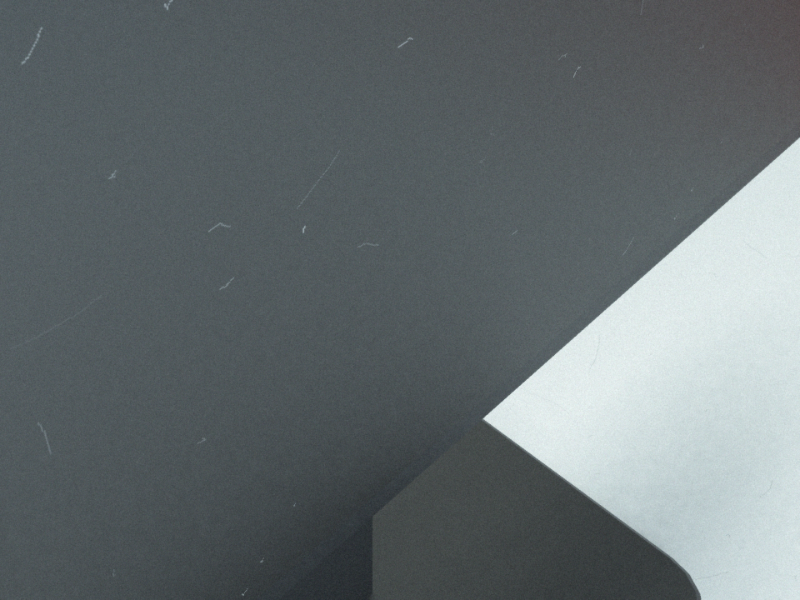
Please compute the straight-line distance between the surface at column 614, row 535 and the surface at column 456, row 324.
Around 14.3 centimeters.
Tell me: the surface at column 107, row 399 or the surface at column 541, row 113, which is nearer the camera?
The surface at column 107, row 399.
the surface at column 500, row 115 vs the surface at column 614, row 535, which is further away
The surface at column 614, row 535.
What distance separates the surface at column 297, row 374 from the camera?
Around 36.1 centimeters.
